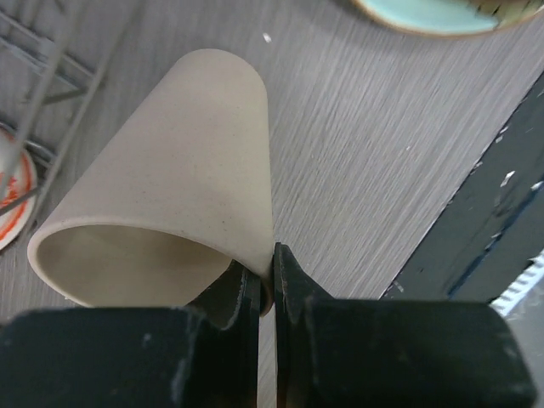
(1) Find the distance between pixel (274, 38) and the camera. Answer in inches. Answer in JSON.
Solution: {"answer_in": 9.0}
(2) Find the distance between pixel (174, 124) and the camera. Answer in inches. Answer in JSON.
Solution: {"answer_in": 5.0}
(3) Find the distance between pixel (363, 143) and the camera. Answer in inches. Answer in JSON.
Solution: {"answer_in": 10.3}
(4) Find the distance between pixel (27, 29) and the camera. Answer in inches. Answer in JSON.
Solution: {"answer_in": 8.9}
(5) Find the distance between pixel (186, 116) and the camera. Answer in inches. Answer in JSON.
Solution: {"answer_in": 5.2}
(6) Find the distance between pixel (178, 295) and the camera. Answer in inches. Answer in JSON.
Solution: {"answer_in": 6.1}
